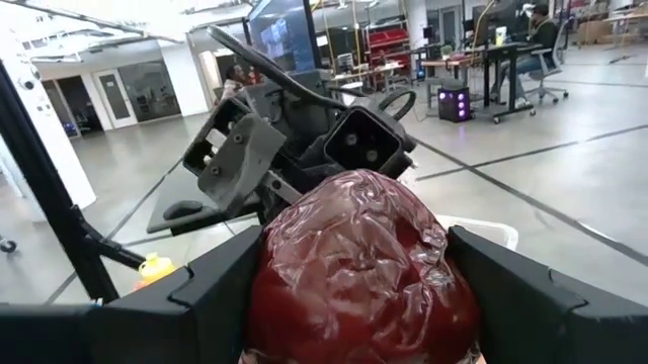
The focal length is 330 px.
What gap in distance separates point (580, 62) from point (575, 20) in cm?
87.1

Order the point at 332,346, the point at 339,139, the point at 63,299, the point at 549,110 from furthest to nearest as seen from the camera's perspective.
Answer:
the point at 549,110
the point at 63,299
the point at 339,139
the point at 332,346

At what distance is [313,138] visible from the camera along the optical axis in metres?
0.29

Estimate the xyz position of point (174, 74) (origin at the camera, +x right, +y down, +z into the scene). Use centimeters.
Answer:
(-265.0, -192.7, 577.9)

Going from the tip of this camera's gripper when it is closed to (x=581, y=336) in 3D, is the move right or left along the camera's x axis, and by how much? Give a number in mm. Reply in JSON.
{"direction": "right", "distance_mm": 33}

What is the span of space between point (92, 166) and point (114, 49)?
2.01 meters

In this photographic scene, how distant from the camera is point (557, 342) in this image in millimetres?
60

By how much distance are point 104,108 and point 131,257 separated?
6.44m

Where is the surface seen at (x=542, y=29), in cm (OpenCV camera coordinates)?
(302.8, -214.4, 454.8)

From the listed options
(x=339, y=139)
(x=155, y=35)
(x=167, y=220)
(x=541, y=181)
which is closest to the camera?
(x=339, y=139)

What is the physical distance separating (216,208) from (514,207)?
7.811 ft

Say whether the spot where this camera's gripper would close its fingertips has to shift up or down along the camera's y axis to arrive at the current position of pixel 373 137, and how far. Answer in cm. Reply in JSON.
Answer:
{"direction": "up", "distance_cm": 5.1}

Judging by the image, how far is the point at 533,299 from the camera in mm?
66

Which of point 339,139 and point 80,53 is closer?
point 339,139

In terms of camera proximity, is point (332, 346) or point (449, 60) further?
point (449, 60)

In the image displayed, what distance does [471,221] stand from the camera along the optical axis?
585 millimetres

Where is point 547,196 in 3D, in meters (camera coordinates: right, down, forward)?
(1.790, 0.106, 2.632)

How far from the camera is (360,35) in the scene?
5953 mm

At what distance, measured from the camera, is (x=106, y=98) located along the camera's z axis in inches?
226.08

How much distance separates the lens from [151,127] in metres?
6.15

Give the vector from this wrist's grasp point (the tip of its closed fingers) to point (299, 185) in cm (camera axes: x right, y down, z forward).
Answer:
(-2.8, -1.7, 12.1)

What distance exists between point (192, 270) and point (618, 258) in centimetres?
252.6

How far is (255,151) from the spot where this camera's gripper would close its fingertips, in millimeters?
105

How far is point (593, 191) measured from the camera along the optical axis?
8.466ft

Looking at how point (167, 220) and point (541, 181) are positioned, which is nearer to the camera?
point (167, 220)

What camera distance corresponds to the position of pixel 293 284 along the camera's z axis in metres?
0.08

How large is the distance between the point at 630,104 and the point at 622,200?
2.92 metres
